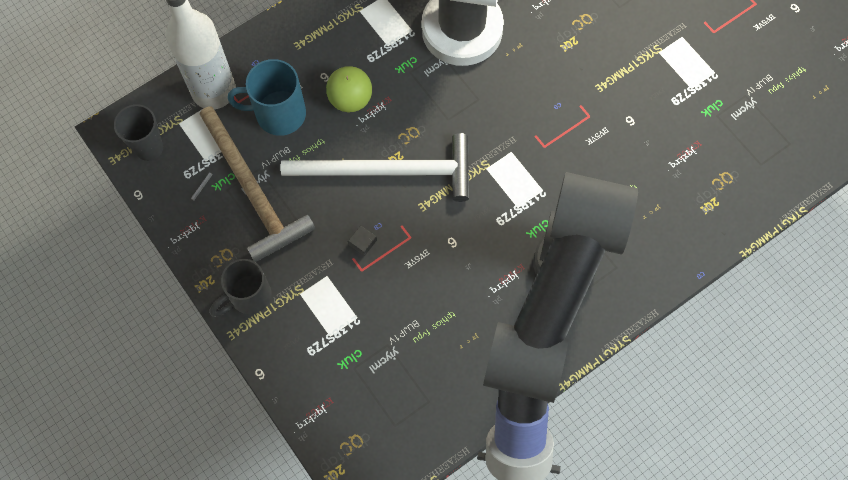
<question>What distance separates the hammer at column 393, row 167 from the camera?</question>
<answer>5.9 feet, roughly.</answer>
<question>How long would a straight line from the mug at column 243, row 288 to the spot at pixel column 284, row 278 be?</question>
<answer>0.2 feet or so.</answer>
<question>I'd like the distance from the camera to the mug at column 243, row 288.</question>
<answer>Roughly 5.7 feet from the viewpoint.</answer>
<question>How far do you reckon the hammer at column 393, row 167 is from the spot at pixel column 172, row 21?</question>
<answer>Somewhere around 1.4 feet.</answer>
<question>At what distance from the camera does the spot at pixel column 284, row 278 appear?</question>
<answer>Roughly 5.8 feet.</answer>
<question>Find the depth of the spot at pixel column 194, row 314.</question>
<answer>8.0 feet.</answer>
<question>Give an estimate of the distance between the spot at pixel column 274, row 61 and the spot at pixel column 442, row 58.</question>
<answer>The distance is about 1.0 feet.</answer>
